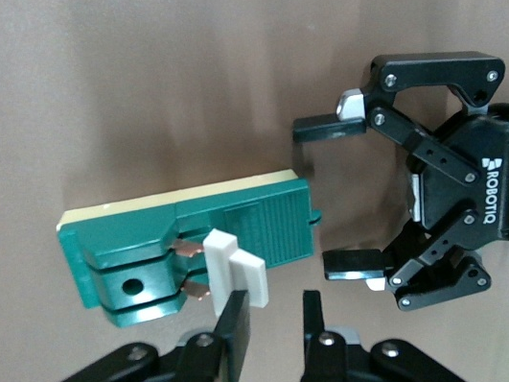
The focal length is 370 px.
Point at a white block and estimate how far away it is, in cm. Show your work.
Pixel: (247, 268)
Edge pixels: (246, 252), (252, 305)
Size in pixels = √((252 - 246)² + (305 - 252)²) = 53 px
Real size ≈ 2.4 cm
Depth = focal length · real size / size in pixels = 370 · 2.4 / 53 = 16.8 cm
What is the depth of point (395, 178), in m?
0.241
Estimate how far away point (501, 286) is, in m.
0.316
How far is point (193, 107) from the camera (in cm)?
18.6
